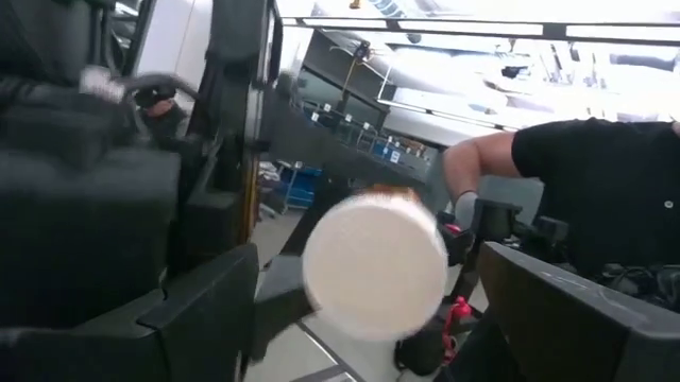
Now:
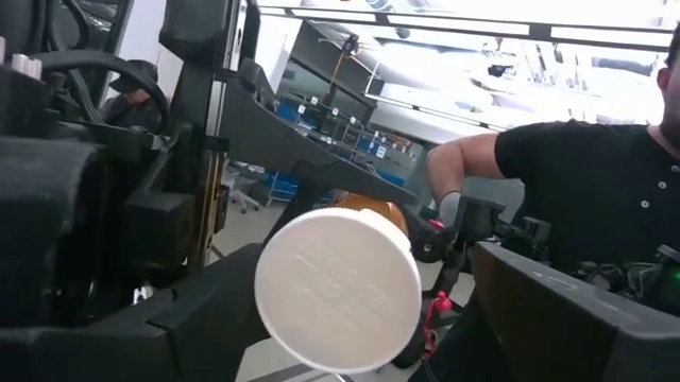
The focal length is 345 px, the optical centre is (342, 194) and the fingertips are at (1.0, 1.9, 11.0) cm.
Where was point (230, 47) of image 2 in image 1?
[262, 59]
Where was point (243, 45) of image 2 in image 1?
[272, 57]
